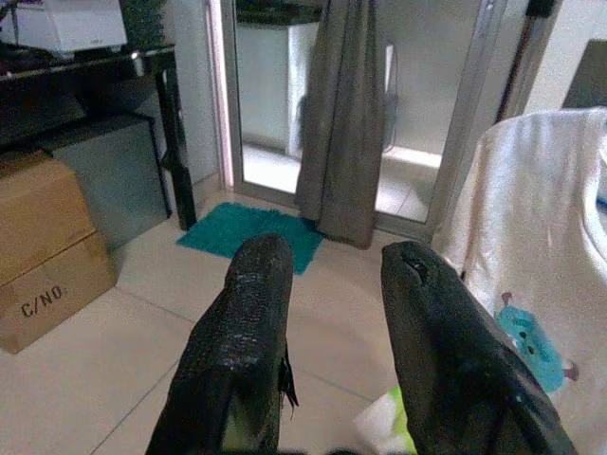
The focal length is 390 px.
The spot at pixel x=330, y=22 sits 1.068 m from the camera.
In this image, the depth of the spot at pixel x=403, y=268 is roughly 0.083 m.
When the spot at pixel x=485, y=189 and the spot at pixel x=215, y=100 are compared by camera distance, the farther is the spot at pixel x=215, y=100.
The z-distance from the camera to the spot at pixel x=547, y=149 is 0.431 m.
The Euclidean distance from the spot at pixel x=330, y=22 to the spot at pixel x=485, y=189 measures 0.815 m.
